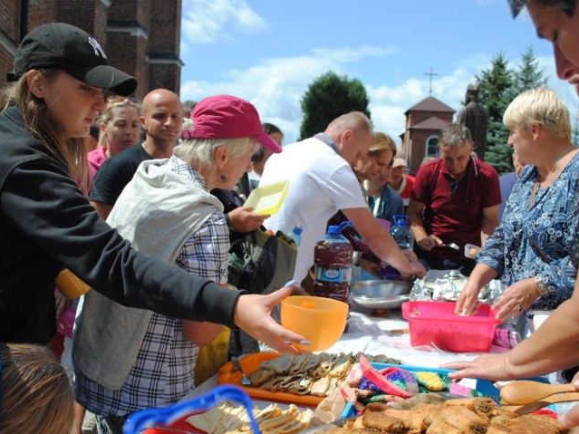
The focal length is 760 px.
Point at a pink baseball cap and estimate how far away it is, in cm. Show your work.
Location: (228, 120)
Opposite edges: (191, 111), (281, 147)
Size in pixels = √((281 - 191)² + (147 - 111)²) = 97 px
True size ≈ 23.8 cm
Depth = focal length · true size / size in pixels = 760 · 23.8 / 97 = 186.5 cm
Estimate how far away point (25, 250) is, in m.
1.459
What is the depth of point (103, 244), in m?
1.408
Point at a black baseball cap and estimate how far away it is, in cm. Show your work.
Location: (70, 58)
Opposite edges: (19, 43), (136, 80)
Size in pixels = √((136 - 19)² + (80 - 43)²) = 123 px
True size ≈ 24.7 cm
Depth = focal length · true size / size in pixels = 760 · 24.7 / 123 = 152.6 cm
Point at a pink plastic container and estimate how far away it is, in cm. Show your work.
Location: (449, 326)
Opposite edges: (402, 316), (493, 334)
Size in pixels = √((493 - 402)² + (334 - 316)²) = 93 px
True size ≈ 26.7 cm
Depth = focal length · true size / size in pixels = 760 · 26.7 / 93 = 218.2 cm
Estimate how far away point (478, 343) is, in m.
2.201
